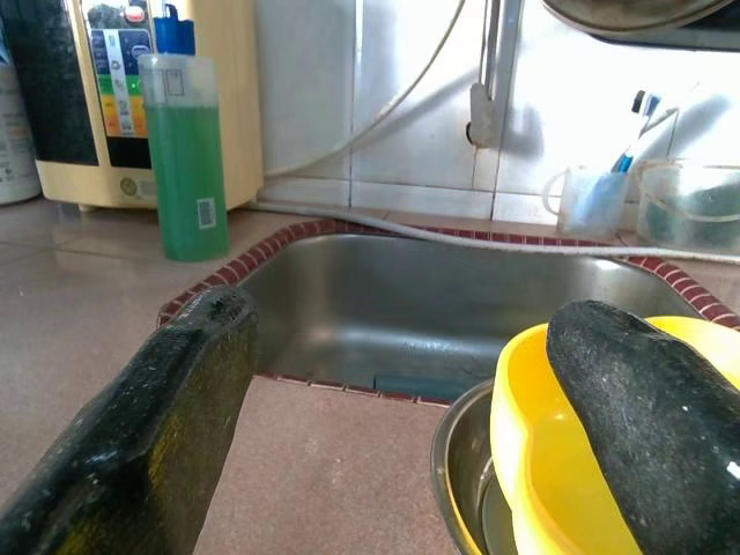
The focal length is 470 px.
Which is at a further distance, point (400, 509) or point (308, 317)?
point (308, 317)

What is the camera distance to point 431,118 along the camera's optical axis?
592 mm

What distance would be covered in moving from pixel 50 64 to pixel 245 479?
1.637 feet

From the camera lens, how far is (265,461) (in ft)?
0.68

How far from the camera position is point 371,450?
214 millimetres

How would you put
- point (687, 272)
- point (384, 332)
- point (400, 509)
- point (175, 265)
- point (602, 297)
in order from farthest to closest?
point (384, 332)
point (602, 297)
point (687, 272)
point (175, 265)
point (400, 509)

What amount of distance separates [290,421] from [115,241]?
34.5 cm

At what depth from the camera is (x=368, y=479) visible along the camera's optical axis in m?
0.20

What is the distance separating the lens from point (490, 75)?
0.54 meters

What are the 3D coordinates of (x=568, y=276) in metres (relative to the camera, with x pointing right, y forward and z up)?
(0.219, 0.527, -0.001)

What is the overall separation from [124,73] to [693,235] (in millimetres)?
599

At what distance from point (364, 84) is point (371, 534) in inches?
21.27

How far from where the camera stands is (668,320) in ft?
0.64

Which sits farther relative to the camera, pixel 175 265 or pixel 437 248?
pixel 437 248

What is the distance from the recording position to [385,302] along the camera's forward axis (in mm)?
579

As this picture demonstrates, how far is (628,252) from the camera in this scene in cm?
49.7

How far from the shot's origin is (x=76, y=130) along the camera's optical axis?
1.616 feet

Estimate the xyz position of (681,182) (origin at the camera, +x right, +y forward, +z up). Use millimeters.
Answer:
(306, 460, 94)

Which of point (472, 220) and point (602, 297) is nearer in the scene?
point (602, 297)

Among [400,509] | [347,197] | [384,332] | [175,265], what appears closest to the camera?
[400,509]

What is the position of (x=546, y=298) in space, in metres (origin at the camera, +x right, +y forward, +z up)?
(0.200, 0.543, -0.027)

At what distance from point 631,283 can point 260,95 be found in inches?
20.18
